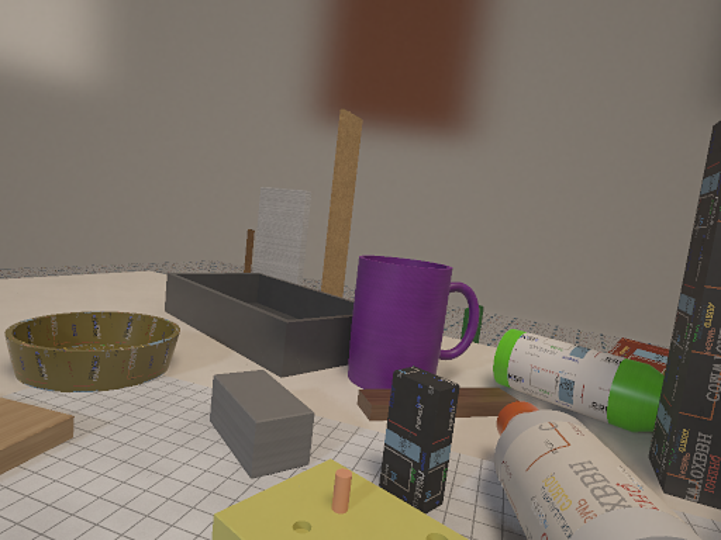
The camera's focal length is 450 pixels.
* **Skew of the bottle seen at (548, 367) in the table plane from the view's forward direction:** 46°
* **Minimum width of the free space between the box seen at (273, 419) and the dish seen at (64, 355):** 8 centimetres
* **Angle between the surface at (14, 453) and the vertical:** 1°
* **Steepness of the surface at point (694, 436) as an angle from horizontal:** 90°
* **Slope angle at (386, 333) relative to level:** 89°
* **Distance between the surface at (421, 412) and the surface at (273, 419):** 8 centimetres
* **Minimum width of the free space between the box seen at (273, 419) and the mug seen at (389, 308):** 10 centimetres
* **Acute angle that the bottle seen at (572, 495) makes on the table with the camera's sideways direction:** 88°
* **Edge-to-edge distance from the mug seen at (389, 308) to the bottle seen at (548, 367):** 2 centimetres
